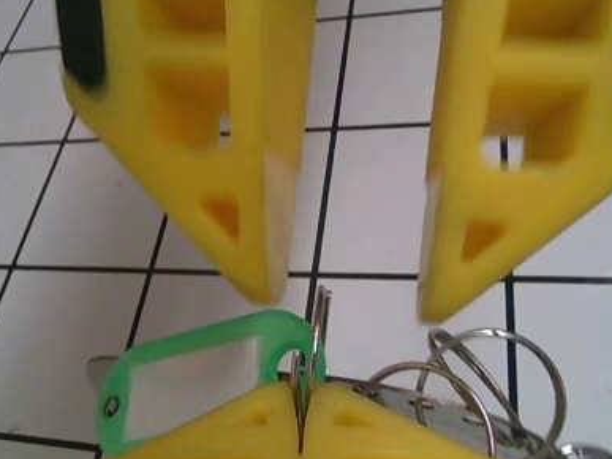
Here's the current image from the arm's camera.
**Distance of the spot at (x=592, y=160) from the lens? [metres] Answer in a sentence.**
In camera coordinates, the spot at (x=592, y=160) has a depth of 0.071 m.

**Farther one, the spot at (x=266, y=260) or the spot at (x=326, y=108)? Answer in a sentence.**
As for the spot at (x=266, y=260) and the spot at (x=326, y=108), the farther away is the spot at (x=326, y=108).

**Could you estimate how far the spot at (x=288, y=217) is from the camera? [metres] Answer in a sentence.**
The spot at (x=288, y=217) sits 0.094 m from the camera.

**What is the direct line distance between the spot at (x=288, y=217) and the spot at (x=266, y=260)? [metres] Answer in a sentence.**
The straight-line distance between the spot at (x=288, y=217) and the spot at (x=266, y=260) is 0.014 m.

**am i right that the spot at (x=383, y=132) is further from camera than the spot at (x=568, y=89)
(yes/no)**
Yes.

